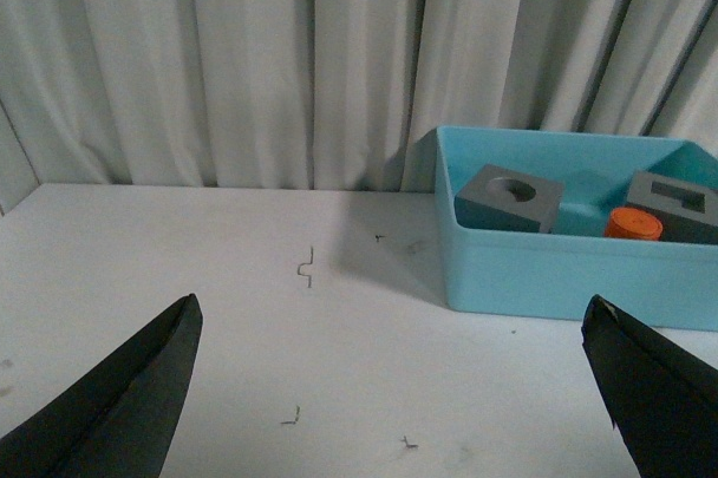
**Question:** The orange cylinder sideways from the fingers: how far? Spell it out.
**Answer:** Right: two hundred seventy-eight millimetres.

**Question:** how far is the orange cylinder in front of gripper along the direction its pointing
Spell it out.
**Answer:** Three hundred five millimetres.

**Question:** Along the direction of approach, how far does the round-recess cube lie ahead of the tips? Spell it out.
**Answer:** Three hundred forty-nine millimetres.

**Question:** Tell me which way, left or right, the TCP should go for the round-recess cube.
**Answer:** Right.

